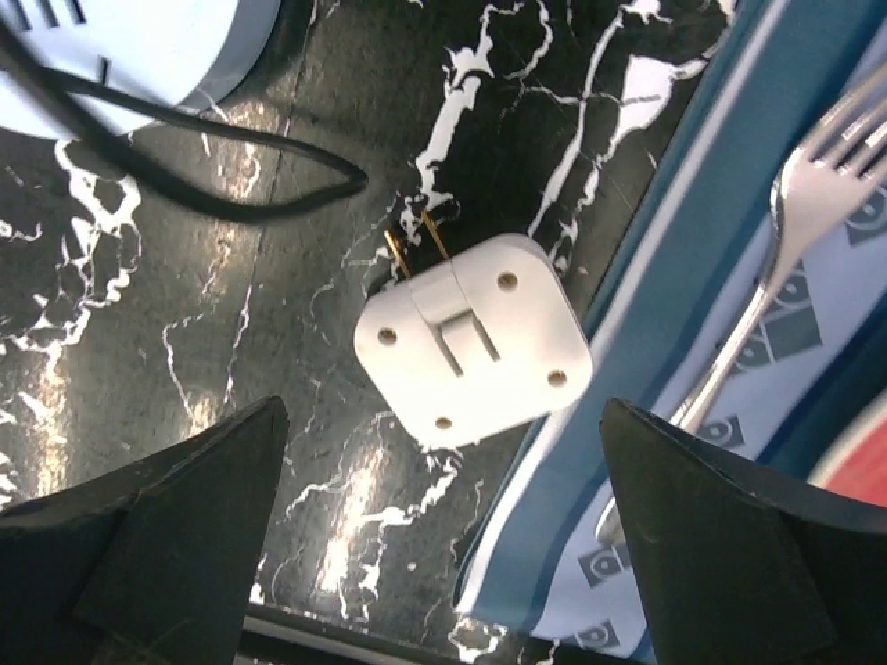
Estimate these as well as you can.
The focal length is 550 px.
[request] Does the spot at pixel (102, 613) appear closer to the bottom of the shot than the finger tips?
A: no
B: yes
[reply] B
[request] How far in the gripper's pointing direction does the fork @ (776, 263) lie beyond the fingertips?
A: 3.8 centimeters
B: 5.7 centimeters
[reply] A
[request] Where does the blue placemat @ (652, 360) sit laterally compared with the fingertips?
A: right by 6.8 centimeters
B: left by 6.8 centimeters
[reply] A
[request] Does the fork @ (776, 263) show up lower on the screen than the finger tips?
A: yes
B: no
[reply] B
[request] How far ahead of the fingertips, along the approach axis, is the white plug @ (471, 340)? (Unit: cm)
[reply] 2.4 centimeters
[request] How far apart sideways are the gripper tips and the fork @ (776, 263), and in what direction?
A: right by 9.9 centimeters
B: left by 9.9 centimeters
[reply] A
